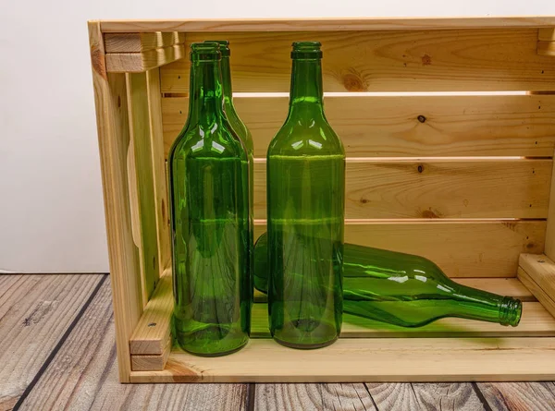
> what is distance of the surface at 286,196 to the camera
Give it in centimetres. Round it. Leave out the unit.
105
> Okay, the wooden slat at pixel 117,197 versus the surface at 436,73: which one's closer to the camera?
wooden slat at pixel 117,197
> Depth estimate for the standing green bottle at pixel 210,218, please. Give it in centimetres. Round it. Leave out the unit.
103
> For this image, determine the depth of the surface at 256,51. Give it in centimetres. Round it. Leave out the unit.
122
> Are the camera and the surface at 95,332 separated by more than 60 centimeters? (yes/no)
yes
